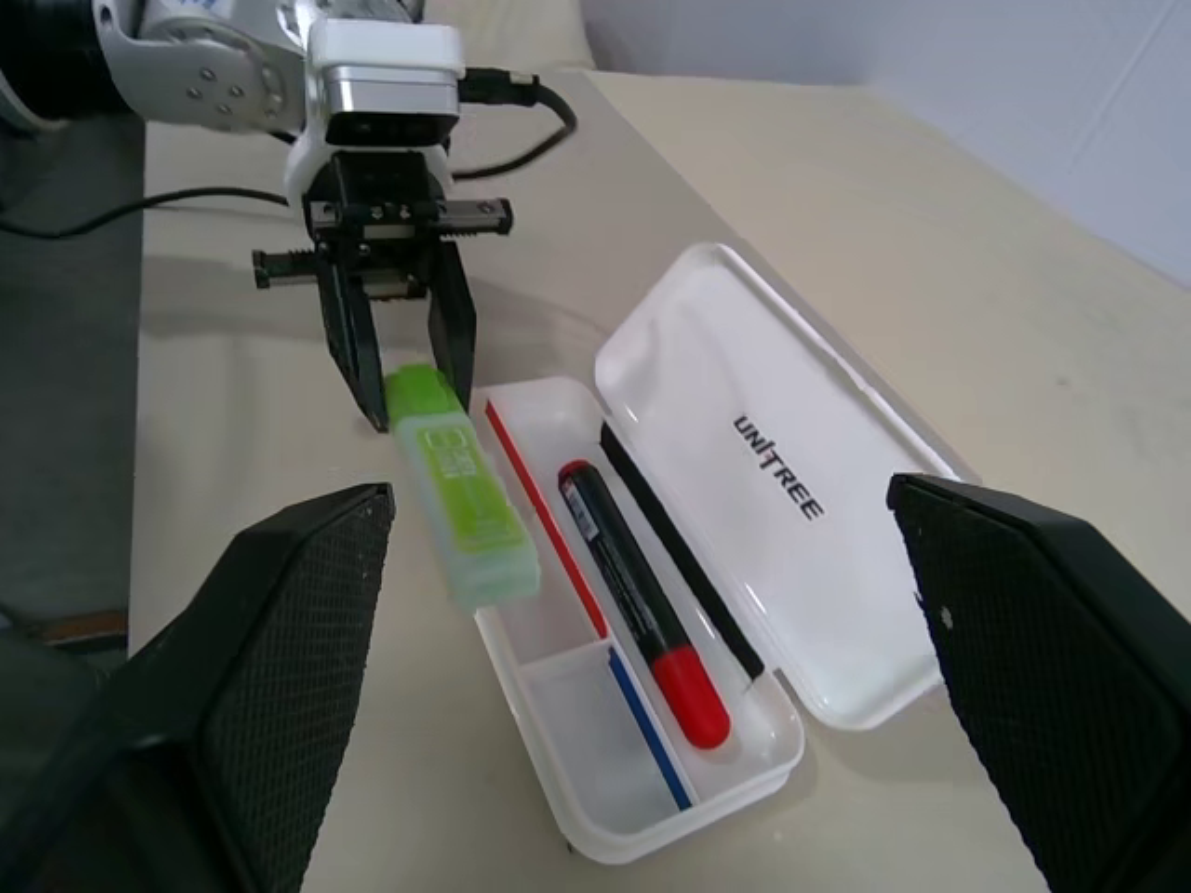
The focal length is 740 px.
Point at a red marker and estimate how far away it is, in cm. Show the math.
Position in the image: (642, 603)
Edge pixels: (570, 462), (717, 746)
Size in the image = √((717 − 570)² + (746 − 462)²) = 320 px
Actual size ≈ 12.9 cm
Depth = focal length × actual size ÷ size in the image = 740 × 12.9 ÷ 320 = 29.8 cm
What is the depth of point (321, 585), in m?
0.076
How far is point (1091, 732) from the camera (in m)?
0.063
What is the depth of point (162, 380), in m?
0.336
